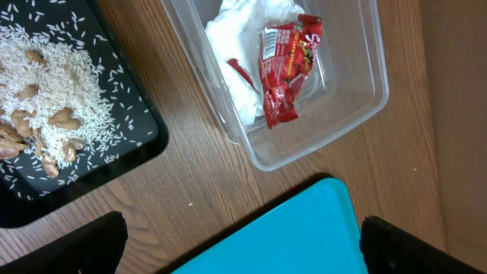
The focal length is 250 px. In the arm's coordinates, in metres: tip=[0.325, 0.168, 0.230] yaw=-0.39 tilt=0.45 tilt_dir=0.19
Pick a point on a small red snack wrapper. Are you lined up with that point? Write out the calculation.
Small red snack wrapper: at (290, 40)
Where the gripper would land: (173, 126)
Error right in the picture ≈ 0.119 m
Error up in the picture ≈ 0.099 m
Picture right, in the arm's axes = (cos(yaw), sin(yaw)) = (cos(-0.39), sin(-0.39)) = (0.925, -0.380)
Picture up, in the arm's axes = (-sin(yaw), cos(yaw)) = (0.380, 0.925)
Move = error right × picture right + error up × picture up = 0.119 × (0.925, -0.380) + 0.099 × (0.380, 0.925) = (0.148, 0.046) m
New position = tip + move = (0.325, 0.168) + (0.148, 0.046) = (0.473, 0.214) m
Distance to move = √(0.148² + 0.046²) = 0.155 m
Lined up (within 0.02 m)? 0.155 ≥ 0.02, so no
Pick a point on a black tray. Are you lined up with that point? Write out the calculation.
Black tray: at (49, 194)
Where the gripper would land: (173, 126)
Error right in the picture ≈ -0.139 m
Error up in the picture ≈ -0.070 m
Picture right, in the arm's axes = (cos(yaw), sin(yaw)) = (cos(-0.39), sin(-0.39)) = (0.925, -0.380)
Picture up, in the arm's axes = (-sin(yaw), cos(yaw)) = (0.380, 0.925)
Move = error right × picture right + error up × picture up = -0.139 × (0.925, -0.380) + (-0.070) × (0.380, 0.925) = (-0.155, -0.012) m
New position = tip + move = (0.325, 0.168) + (-0.155, -0.012) = (0.170, 0.156) m
Distance to move = √((-0.155)² + (-0.012)²) = 0.155 m
Lined up (within 0.02 m)? 0.155 ≥ 0.02, so no
